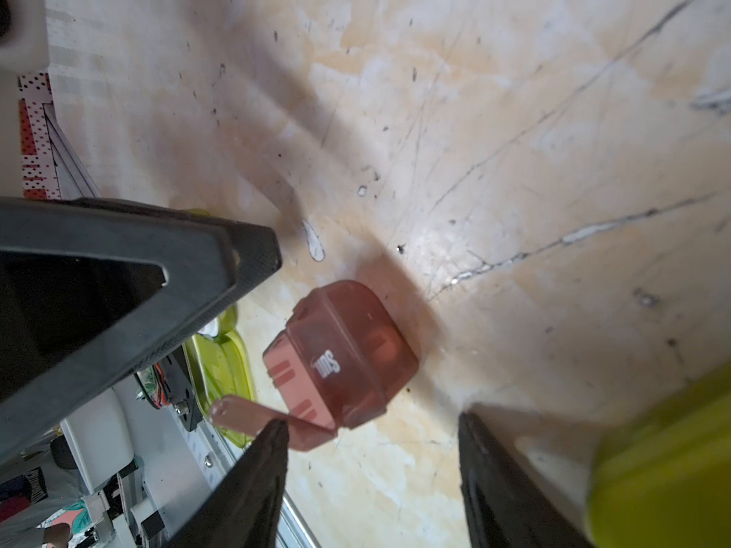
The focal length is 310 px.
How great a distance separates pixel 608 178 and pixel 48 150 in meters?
0.593

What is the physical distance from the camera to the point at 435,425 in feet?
0.349

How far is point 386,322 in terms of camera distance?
0.104 meters

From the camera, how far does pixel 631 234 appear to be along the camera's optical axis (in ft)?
0.203

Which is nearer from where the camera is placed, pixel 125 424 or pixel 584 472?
pixel 584 472

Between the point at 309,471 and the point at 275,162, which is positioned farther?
the point at 309,471

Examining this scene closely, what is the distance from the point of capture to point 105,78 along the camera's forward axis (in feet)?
0.743

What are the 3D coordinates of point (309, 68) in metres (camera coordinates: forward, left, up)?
(0.104, 0.019, 0.065)

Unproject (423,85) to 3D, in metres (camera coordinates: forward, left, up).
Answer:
(0.081, -0.016, 0.047)

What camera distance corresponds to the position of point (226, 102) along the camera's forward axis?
13.9cm

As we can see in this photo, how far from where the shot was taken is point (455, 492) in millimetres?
108

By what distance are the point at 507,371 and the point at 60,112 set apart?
19.16 inches

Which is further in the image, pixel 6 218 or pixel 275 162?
pixel 275 162

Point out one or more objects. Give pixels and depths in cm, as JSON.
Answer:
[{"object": "small brown pillbox", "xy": [341, 350], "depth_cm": 9.3}]

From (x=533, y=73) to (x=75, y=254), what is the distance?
11.3cm

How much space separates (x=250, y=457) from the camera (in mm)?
82

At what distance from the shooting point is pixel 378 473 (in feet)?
0.434

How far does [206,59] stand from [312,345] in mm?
134
